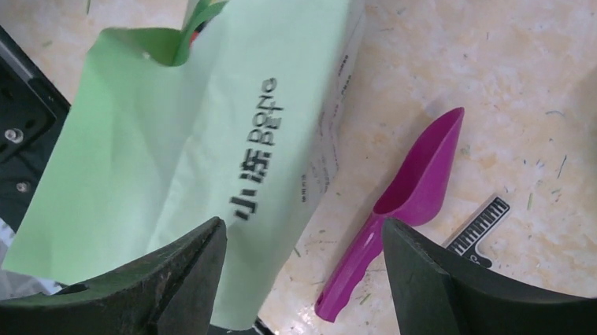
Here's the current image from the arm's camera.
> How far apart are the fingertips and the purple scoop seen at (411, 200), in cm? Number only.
15.8
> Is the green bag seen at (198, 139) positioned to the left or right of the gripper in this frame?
left
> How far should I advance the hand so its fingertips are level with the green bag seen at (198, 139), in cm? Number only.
3.8
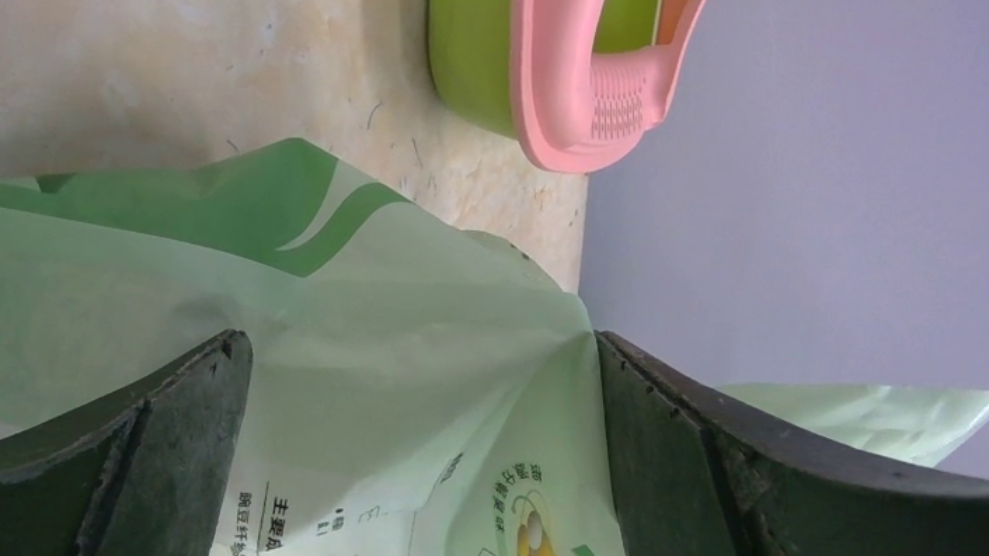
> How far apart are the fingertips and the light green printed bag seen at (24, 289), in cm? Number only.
9.8
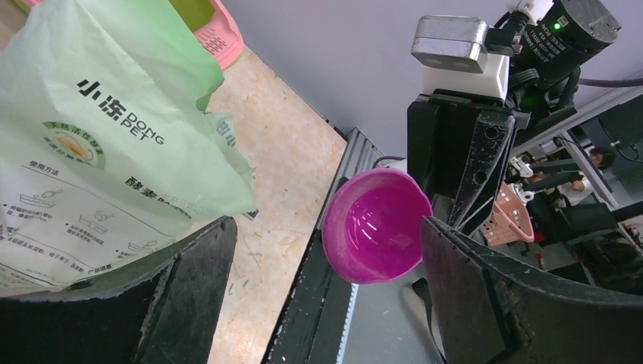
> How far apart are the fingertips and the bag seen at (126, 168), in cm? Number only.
18.8
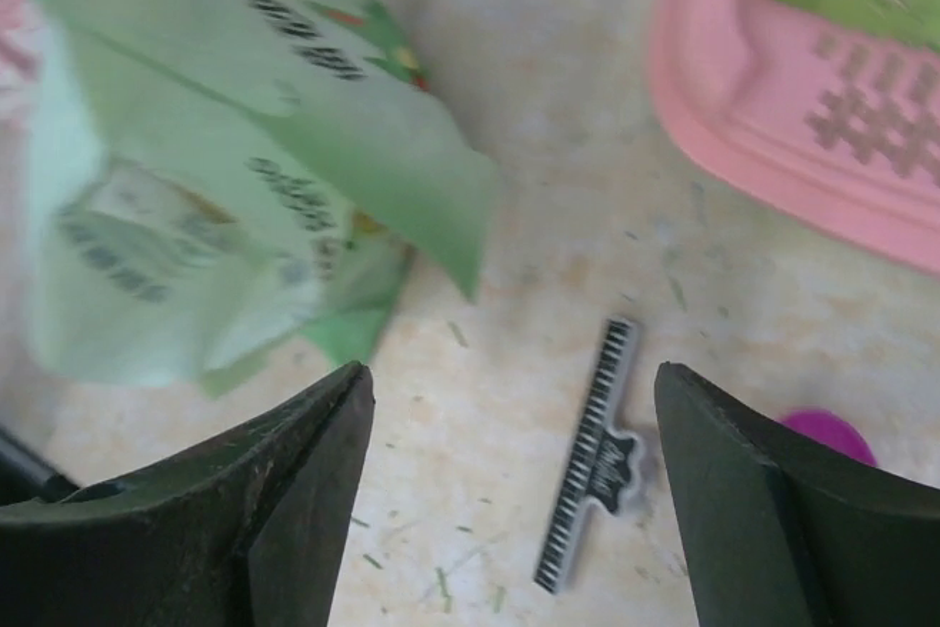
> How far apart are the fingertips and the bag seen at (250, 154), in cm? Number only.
12.1
